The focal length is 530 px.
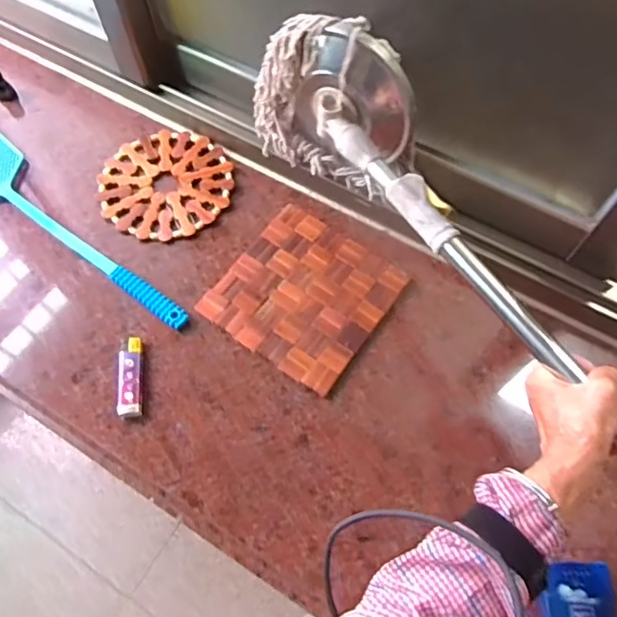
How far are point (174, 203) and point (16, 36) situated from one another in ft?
1.297

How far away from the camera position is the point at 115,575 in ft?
3.918

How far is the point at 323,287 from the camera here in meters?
0.585

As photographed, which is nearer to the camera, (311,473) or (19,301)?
(311,473)

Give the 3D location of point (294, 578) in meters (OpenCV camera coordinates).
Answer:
(-0.012, 0.236, 0.465)

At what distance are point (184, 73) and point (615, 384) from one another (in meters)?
0.596

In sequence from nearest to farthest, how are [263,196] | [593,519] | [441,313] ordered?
[593,519] → [441,313] → [263,196]

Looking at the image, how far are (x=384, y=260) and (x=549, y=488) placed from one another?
0.308 m

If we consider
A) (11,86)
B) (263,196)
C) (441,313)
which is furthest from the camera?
(11,86)

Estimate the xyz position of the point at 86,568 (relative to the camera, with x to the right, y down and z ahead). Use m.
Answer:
(-0.509, 0.595, 1.219)

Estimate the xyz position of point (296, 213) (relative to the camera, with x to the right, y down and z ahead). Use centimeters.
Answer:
(-1.5, -11.2, 62.7)

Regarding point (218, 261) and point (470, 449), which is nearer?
point (470, 449)

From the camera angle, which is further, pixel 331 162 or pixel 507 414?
pixel 331 162

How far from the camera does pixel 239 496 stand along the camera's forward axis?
1.641 ft

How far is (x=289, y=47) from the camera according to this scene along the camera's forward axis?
0.515 meters

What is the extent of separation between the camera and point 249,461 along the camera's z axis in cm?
51.2

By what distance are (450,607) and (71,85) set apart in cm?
77.7

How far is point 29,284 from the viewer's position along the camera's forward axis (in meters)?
2.201

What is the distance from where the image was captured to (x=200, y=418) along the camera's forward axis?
0.532 metres

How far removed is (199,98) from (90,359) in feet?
1.170

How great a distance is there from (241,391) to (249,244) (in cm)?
17.5

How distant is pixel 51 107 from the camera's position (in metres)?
0.740

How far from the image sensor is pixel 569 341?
56.6 cm
